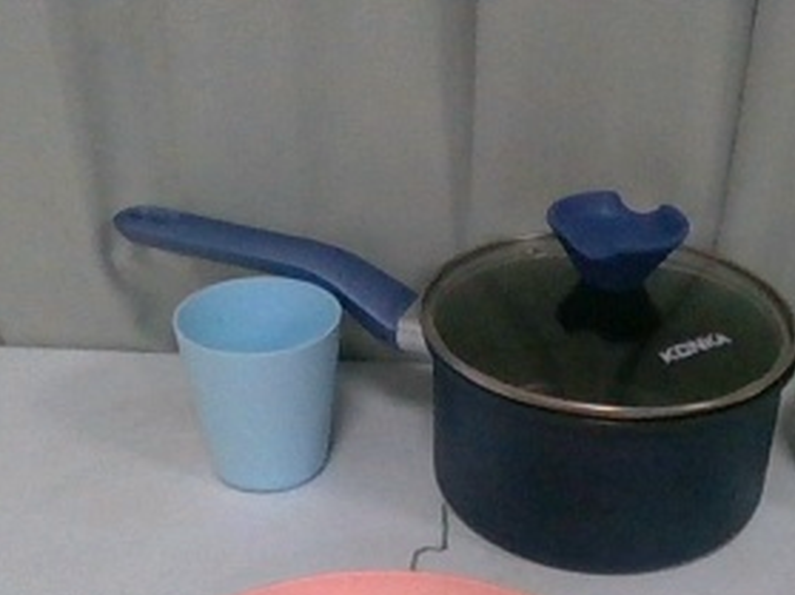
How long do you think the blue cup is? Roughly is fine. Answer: 10 cm.
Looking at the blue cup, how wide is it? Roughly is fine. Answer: 7 cm.
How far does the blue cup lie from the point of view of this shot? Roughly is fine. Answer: 56 cm.
